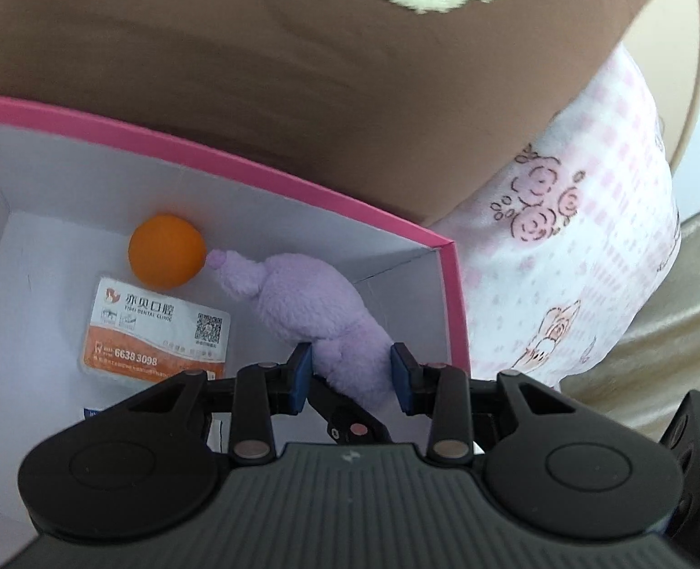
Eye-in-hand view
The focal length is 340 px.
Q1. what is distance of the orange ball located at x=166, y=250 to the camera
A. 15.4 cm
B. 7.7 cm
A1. A.

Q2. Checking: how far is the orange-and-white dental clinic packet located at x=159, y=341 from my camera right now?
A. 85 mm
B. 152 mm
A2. B.

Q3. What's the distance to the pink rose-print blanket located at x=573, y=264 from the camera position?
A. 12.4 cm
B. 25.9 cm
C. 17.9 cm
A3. B.

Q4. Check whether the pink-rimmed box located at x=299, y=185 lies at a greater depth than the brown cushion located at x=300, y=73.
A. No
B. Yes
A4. B.

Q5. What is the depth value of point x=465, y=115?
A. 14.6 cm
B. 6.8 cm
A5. A.

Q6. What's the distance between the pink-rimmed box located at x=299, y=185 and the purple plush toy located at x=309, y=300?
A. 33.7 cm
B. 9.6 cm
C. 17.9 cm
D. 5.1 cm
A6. D.

